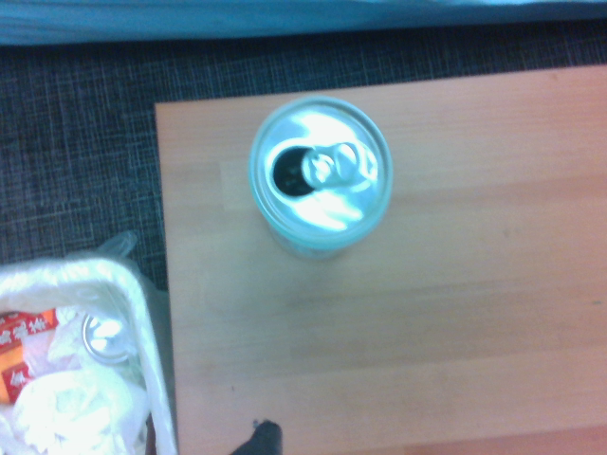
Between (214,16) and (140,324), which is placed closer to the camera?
(140,324)

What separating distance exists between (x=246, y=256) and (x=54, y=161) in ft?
1.981

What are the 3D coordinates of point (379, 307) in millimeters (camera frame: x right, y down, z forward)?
(46, 53, 352)

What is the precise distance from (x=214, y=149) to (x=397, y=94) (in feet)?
0.402

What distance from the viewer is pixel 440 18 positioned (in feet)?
2.191

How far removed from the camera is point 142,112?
858 millimetres

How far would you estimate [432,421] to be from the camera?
0.343 m

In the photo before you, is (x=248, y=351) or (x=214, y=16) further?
(x=214, y=16)

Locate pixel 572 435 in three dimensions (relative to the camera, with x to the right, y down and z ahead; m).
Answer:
(0.158, 0.126, 0.342)

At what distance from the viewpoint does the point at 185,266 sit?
0.355 meters

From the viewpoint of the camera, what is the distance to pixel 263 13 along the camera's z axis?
62.9cm

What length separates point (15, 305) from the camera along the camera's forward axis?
1.606ft

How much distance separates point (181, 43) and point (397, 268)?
0.642m

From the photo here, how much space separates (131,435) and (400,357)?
294 mm

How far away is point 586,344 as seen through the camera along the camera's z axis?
34.9 cm

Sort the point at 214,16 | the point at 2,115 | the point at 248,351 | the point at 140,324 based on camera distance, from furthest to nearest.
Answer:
1. the point at 2,115
2. the point at 214,16
3. the point at 140,324
4. the point at 248,351

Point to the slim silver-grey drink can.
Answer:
(327, 213)

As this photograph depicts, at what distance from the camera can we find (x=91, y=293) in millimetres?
457
